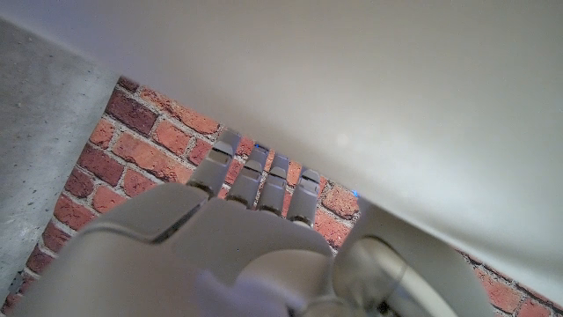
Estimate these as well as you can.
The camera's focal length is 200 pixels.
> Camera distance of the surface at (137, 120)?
The camera is separated from the surface at (137, 120) by 468 mm.
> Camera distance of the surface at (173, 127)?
The camera is separated from the surface at (173, 127) by 472 mm.
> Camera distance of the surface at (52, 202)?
The camera is separated from the surface at (52, 202) by 491 mm.
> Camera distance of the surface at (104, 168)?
The camera is separated from the surface at (104, 168) by 471 mm.
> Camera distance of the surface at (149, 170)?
The camera is separated from the surface at (149, 170) by 475 mm.
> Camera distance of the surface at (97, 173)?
The camera is separated from the surface at (97, 173) by 472 mm.
